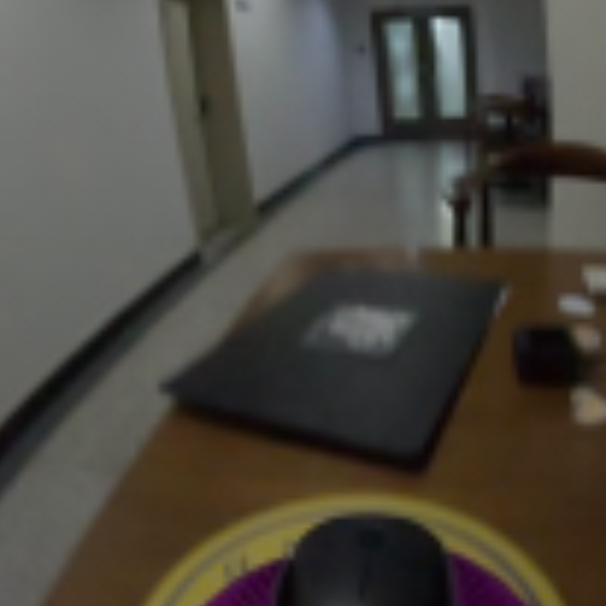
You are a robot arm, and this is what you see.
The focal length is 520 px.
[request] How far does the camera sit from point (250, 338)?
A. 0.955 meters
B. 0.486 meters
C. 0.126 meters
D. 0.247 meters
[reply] B
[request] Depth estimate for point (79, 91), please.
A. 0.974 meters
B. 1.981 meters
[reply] B
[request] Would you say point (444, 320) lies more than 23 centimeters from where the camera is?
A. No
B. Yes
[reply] B
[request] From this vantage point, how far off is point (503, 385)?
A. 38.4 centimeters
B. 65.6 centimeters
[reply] A
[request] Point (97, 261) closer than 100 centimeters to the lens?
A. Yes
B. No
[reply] B
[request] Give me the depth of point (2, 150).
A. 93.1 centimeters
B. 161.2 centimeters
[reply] B
